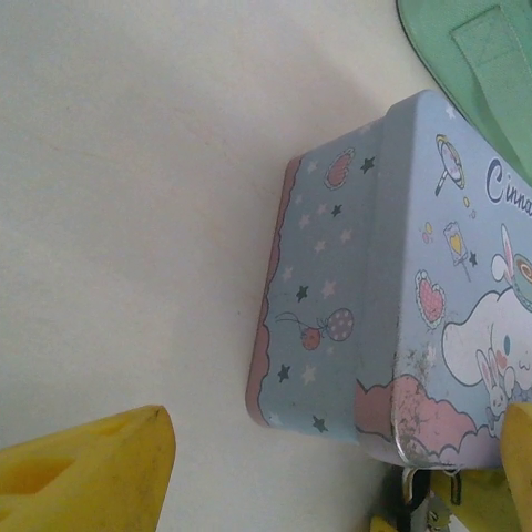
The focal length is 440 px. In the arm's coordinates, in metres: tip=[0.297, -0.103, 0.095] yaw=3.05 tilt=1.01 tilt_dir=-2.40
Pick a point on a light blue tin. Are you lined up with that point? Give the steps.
Light blue tin: pixel (418, 277)
Where the gripper would land, going straight down: (162, 407)
Gap right in the image ≈ 0.044 m
Gap up in the image ≈ 0.039 m
Image right, in the arm's axes = (cos(yaw), sin(yaw)) = (cos(3.05), sin(3.05)) = (-0.996, 0.091)
Image up, in the arm's axes = (-sin(yaw), cos(yaw)) = (-0.091, -0.996)
Move = gap right * image right + gap up * image up = 0.044 * (-0.996, 0.091) + 0.039 * (-0.091, -0.996) = (-0.047, -0.035) m
New position = tip + move = (0.297, -0.103) + (-0.047, -0.035) = (0.250, -0.138) m
Distance to move = sqrt((-0.047)^2 + (-0.035)^2) = 0.059 m
Lined up (within 0.02 m)? 0.059 >= 0.02, so no
